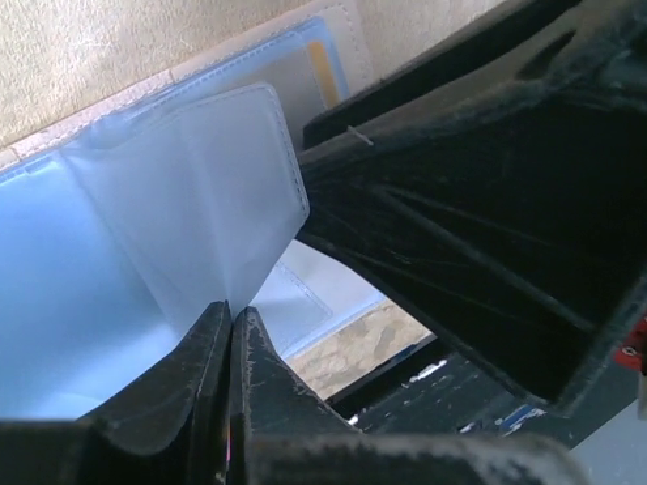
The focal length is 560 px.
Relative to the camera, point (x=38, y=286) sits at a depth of 0.14 m.
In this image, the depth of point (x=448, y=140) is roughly 0.10 m.
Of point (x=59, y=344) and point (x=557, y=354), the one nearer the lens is point (x=557, y=354).
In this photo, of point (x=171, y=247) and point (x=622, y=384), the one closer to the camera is point (x=171, y=247).
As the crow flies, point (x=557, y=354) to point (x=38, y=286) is 0.12 m.
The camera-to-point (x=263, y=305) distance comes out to 0.18 m.
